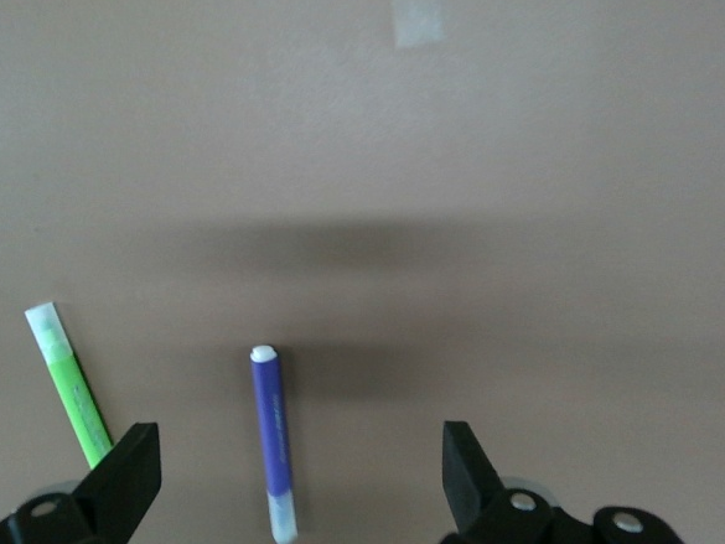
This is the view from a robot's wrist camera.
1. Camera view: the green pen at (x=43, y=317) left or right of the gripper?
left
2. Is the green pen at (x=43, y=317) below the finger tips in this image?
no
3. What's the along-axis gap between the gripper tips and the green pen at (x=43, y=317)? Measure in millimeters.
approximately 130mm
